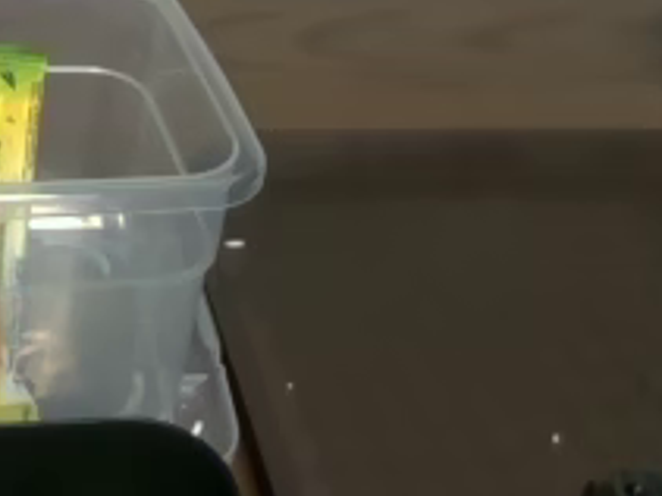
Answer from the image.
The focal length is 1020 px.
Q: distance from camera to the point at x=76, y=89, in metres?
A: 0.343 metres
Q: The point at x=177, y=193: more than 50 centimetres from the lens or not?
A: no
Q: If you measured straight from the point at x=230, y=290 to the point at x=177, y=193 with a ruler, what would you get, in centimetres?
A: 13.2 centimetres
